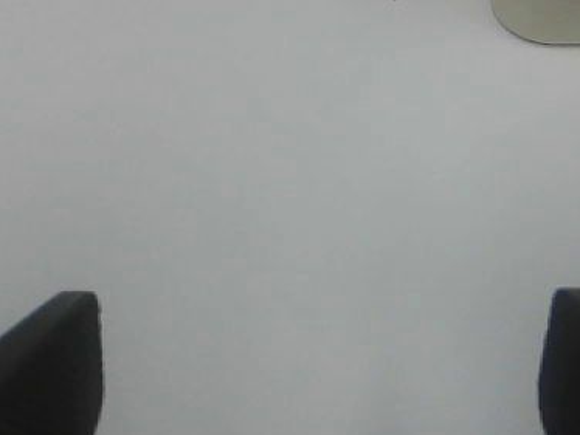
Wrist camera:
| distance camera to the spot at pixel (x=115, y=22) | 42 centimeters. |
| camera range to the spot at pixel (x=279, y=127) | 39 centimeters. |
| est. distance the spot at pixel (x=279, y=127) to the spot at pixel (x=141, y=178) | 7 centimeters. |
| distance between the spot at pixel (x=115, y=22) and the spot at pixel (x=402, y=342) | 23 centimeters. |
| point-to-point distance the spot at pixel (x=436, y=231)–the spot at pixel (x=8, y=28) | 25 centimeters. |
